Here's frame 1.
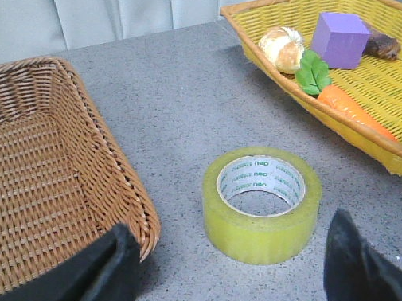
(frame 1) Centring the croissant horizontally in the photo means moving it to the left.
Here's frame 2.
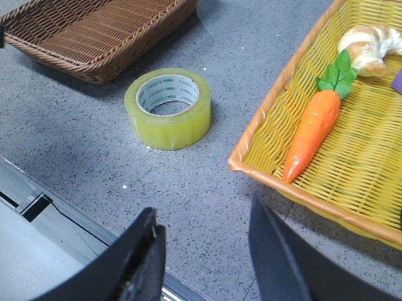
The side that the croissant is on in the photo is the right.
